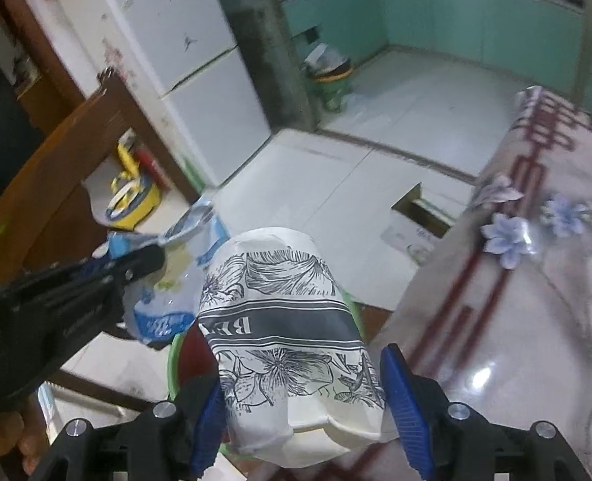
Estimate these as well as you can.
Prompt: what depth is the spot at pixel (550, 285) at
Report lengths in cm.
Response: 21.3 centimetres.

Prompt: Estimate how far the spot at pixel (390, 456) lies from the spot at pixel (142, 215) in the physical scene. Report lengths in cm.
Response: 176.0 centimetres.

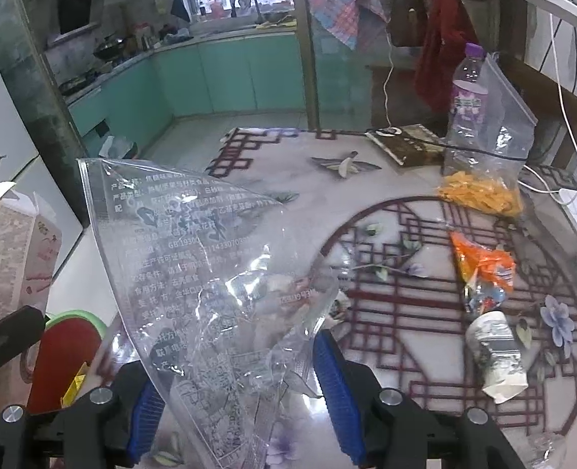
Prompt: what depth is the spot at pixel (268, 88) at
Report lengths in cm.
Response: 240.9 centimetres.

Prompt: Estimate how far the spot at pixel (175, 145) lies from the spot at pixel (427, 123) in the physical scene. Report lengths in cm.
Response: 193.1 centimetres.

